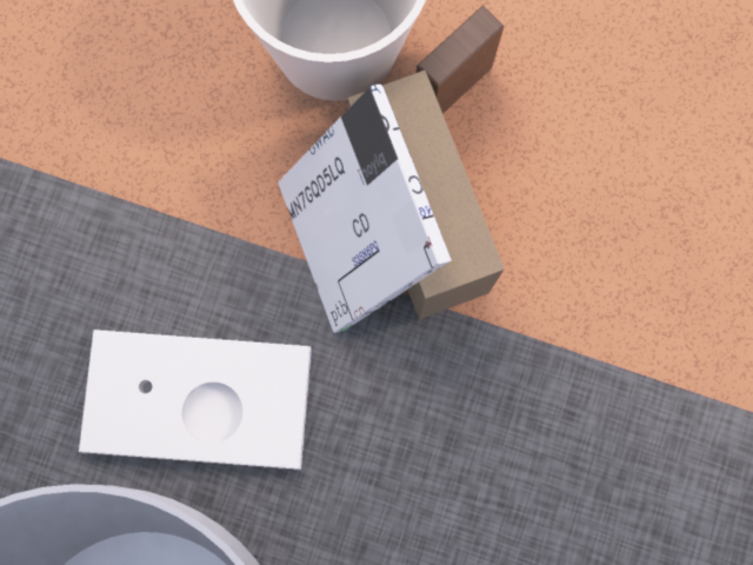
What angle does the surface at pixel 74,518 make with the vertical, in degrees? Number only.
13
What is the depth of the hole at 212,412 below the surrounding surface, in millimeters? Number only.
6
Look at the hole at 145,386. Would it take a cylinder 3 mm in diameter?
Yes.
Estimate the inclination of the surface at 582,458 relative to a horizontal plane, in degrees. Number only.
0
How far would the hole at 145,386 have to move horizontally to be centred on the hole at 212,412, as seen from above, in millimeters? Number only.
31
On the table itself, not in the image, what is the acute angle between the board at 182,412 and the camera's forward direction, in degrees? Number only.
87
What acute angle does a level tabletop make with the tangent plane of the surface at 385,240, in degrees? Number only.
62
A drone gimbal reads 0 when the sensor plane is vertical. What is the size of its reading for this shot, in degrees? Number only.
80
